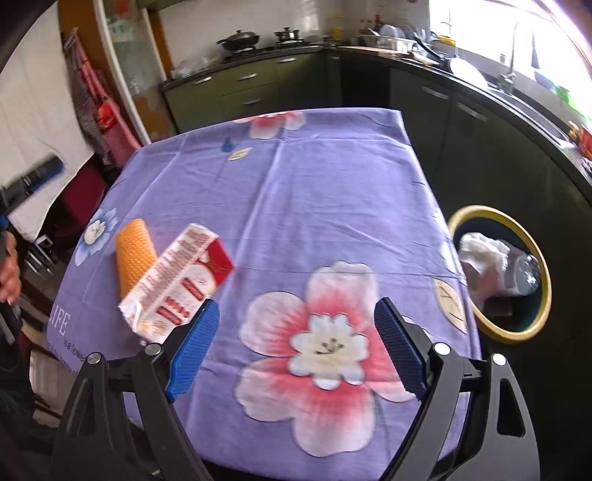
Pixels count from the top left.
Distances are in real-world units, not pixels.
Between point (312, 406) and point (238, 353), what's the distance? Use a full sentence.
Taking depth into account, point (312, 406) and point (238, 353) are 0.076 m apart.
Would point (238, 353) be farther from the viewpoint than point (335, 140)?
no
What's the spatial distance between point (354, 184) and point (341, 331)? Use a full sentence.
distance from point (354, 184) to point (341, 331) is roughly 0.189 m
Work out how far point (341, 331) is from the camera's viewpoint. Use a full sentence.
From the lens, point (341, 331) is about 0.177 m away.
